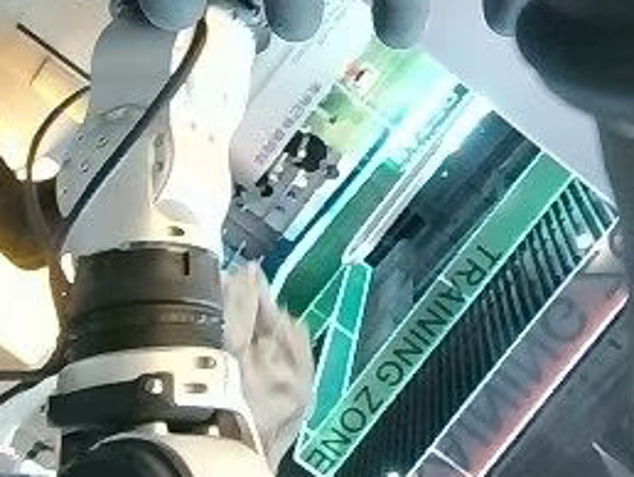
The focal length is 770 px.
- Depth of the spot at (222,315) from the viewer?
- 41.6 cm
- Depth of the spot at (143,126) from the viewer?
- 40.8 cm
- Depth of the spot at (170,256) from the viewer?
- 40.5 cm
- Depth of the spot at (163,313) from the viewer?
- 39.4 cm
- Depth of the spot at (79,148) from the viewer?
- 43.6 cm
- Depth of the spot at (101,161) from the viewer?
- 41.9 cm
